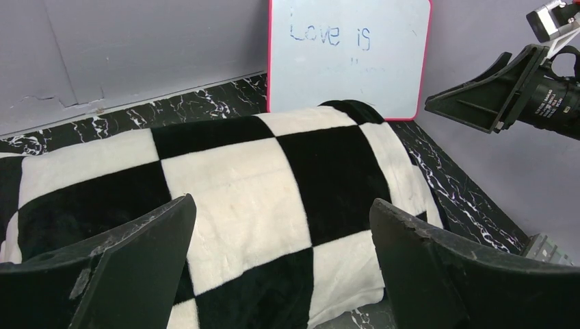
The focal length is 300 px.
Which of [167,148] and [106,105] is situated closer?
[167,148]

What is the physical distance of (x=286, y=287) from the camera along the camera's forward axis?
0.352m

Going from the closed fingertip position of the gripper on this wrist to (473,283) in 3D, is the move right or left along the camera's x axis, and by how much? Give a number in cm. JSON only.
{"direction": "right", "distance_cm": 4.6}

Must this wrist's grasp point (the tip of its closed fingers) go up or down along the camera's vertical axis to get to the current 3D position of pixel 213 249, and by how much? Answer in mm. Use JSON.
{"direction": "down", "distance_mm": 71}

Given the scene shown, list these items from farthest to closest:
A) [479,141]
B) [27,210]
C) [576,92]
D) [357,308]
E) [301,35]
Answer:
[479,141] > [301,35] > [357,308] > [576,92] > [27,210]

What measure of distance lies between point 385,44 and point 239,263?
0.618 metres

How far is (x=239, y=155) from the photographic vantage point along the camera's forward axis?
0.379 meters

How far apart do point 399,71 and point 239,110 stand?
16.00 inches

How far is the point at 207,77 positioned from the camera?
66.6 centimetres

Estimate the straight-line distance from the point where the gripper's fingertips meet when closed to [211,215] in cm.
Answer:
20.2

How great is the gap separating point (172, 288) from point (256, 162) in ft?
0.872

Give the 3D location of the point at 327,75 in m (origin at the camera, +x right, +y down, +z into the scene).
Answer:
(0.096, -0.208, 0.667)

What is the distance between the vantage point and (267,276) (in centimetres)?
34.1

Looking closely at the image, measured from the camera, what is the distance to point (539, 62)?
30.7cm

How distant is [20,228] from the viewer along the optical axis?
0.279 meters

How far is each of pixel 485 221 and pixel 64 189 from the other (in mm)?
829

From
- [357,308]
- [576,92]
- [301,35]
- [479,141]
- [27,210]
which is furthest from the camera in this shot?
[479,141]

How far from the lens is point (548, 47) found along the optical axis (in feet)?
0.997

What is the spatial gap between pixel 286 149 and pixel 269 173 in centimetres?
4.8

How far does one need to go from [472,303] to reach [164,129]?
1.257 ft

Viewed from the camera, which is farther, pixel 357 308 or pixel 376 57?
pixel 376 57

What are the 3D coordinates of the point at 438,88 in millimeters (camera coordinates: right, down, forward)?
(416, -213, 795)

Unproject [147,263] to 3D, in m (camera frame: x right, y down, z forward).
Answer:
(-0.046, 0.032, 0.099)

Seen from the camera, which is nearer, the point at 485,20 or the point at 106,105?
the point at 106,105

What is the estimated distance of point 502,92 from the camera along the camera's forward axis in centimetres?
33.4

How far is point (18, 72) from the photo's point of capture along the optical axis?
439 millimetres

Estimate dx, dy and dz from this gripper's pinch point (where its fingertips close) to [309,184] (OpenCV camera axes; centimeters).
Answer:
(3.5, 0.5, 24.1)
